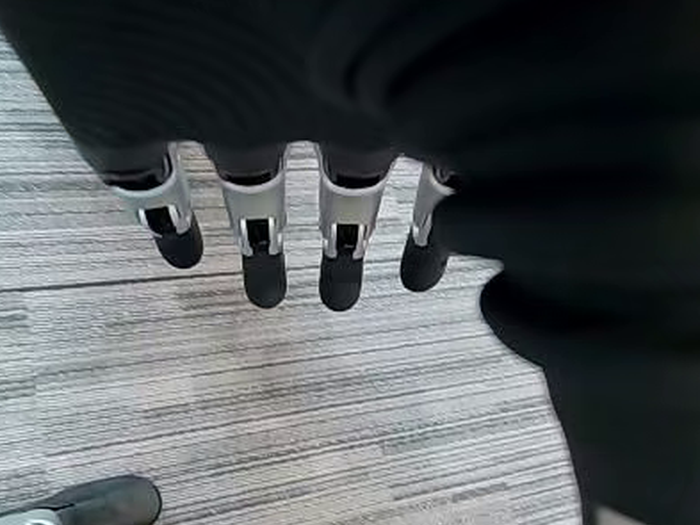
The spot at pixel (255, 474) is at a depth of 20.7 inches.
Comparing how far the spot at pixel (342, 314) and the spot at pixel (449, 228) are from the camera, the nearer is the spot at pixel (449, 228).
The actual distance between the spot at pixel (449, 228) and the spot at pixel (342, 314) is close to 21.2 inches.
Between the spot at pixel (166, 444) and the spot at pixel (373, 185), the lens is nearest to the spot at pixel (373, 185).
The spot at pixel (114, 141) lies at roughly 3.7 inches from the camera.
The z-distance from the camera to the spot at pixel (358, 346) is 23.7 inches.
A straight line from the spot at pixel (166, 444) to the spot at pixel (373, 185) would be 17.4 inches long.
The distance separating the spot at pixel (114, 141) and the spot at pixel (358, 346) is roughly 20.6 inches.
